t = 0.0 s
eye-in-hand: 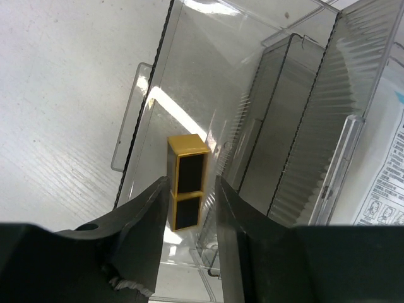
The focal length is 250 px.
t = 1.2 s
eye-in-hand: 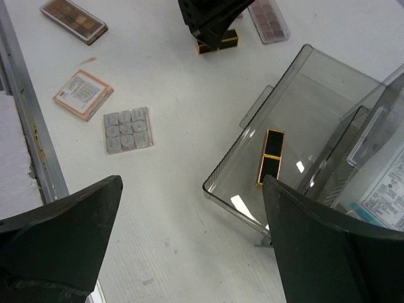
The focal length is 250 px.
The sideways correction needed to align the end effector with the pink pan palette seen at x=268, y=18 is 12.9cm to the right.
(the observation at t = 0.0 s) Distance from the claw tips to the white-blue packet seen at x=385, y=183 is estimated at 11.5cm.
